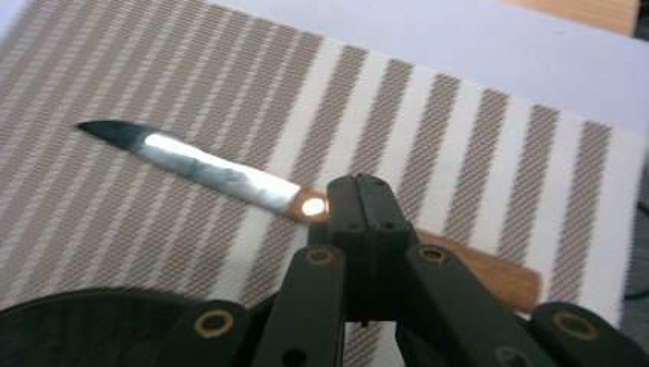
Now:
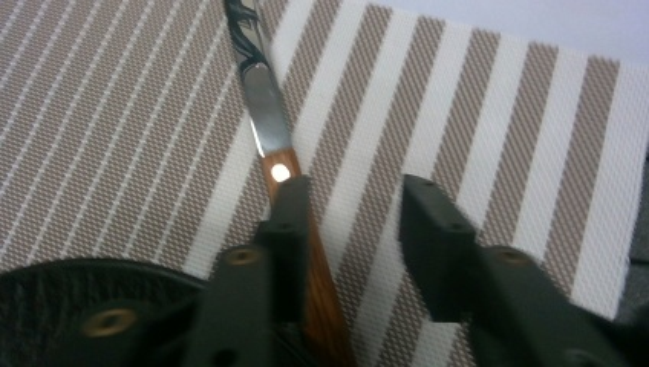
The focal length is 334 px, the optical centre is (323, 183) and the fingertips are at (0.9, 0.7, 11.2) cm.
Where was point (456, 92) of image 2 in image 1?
[470, 145]
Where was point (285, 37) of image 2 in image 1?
[314, 85]
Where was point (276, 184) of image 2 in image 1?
[307, 217]
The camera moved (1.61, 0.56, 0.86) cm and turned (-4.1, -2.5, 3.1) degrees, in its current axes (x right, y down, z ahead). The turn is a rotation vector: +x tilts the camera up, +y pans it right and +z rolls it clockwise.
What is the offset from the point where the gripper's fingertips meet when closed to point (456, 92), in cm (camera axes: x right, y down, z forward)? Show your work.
Same point in image 1: (470, 145)
Lens distortion: small
With the camera's turn undone = (470, 145) rotated by (4.1, 2.5, -3.1) degrees = (487, 111)
Disparity in x = 487 − 456 = 31 px
Pixels from centre = 487 − 323 = 164 px
Depth = (focal length × move right − pixels from centre × move ahead) / disparity = (334 × 1.61 − 164 × 0.86) / 31 = (537.74 − 141.04) / 31 = 396.7 / 31 = 12.8 cm
Right of the camera = (x − centre x) × depth / focal length = (456 − 323) × 12.8 / 334 = 5.1 cm
Down from the camera = (y − centre y) × depth / focal length = (92 − 183) × 12.8 / 334 = -3.5 cm
From the fingertips = (right, down, depth) − fingertips = (5.1, -3.5, 12.8) − (0.9, 0.7, 11.2) = (4.2, -4.2, 1.6) cm
Would closing now pinch that exact spot? no
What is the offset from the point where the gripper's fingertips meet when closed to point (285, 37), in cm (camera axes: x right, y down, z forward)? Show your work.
Same point in image 1: (314, 85)
Lens distortion: small
With the camera's turn undone = (314, 85) rotated by (4.1, 2.5, -3.1) degrees = (322, 59)
Disparity in x = 322 − 285 = 37 px
Pixels from centre = 322 − 323 = -1 px
Depth = (focal length × move right − pixels from centre × move ahead) / disparity = (334 × 1.61 − (-1) × 0.86) / 37 = (537.74 − (-0.86)) / 37 = 538.6 / 37 = 14.6 cm
Right of the camera = (x − centre x) × depth / focal length = (285 − 323) × 14.6 / 334 = -1.7 cm
Down from the camera = (y − centre y) × depth / focal length = (37 − 183) × 14.6 / 334 = -6.4 cm
From the fingertips = (right, down, depth) − fingertips = (-1.7, -6.4, 14.6) − (0.9, 0.7, 11.2) = (-2.6, -7.1, 3.4) cm
Would closing now pinch that exact spot? no
